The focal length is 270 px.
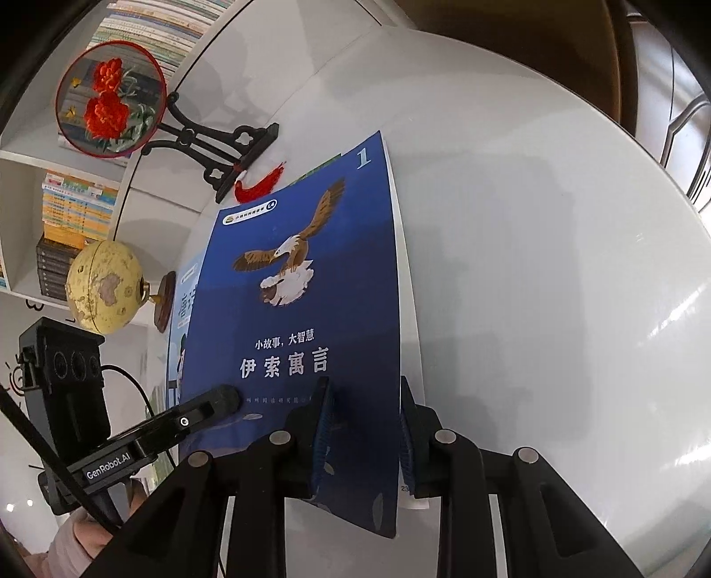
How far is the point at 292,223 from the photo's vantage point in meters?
0.190

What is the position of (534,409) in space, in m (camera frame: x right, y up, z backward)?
(0.074, -0.040, -0.094)

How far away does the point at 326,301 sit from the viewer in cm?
15.0

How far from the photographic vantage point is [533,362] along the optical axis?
0.323 feet

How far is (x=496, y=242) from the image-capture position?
118 millimetres

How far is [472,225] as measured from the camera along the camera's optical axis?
127 millimetres

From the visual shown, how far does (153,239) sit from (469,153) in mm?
629

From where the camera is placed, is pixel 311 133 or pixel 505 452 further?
pixel 311 133

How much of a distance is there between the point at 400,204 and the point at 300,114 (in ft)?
0.829

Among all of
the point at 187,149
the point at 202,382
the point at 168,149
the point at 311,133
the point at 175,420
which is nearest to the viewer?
the point at 175,420

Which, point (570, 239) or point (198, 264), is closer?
point (570, 239)

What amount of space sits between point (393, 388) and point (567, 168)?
0.142m

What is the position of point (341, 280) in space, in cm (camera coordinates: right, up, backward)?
(-0.9, 1.9, -14.9)

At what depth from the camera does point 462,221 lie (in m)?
0.130

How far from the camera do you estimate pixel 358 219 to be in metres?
0.158

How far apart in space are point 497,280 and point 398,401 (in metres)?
0.071

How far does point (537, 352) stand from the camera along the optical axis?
0.098 meters

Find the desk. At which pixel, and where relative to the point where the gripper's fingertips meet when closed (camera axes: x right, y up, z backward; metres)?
(556,267), offset (0.087, 0.058, 0.032)
